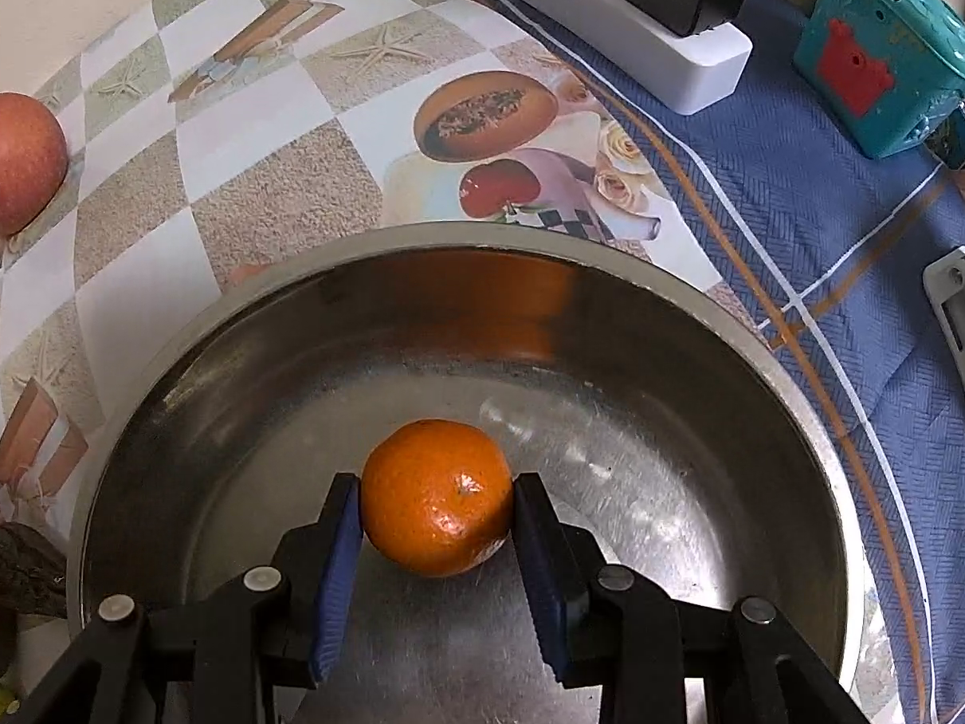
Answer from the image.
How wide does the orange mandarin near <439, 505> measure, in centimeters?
My estimate is 3.5 centimeters.
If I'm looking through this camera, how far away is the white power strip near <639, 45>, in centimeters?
The depth is 15.0 centimeters.
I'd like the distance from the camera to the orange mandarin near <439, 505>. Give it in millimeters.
The depth is 104 millimeters.
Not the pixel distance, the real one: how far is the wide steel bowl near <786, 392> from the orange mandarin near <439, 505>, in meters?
0.089 meters or so.
